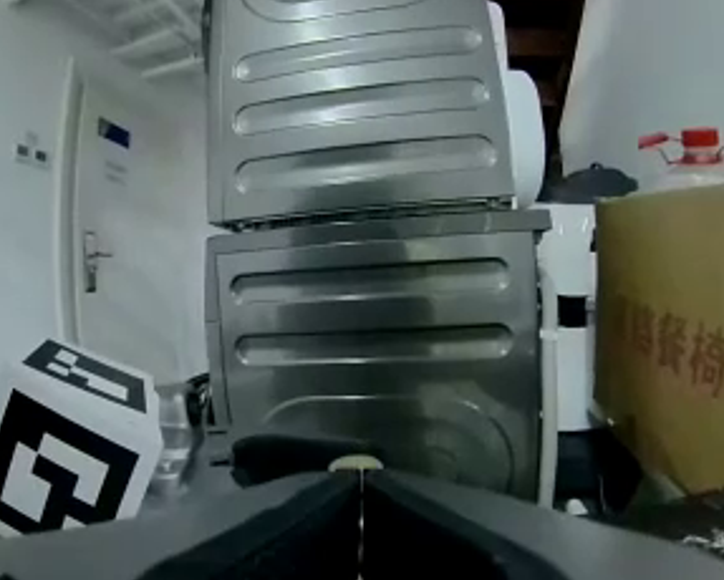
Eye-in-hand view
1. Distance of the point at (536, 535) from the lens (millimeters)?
The depth is 72 mm.
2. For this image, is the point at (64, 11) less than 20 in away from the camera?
No
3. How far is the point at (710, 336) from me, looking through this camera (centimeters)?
That's 38 cm.
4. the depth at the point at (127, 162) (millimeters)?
2087 mm, roughly.
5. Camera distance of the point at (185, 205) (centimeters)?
I'd say 265 cm.
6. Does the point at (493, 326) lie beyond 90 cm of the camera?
No
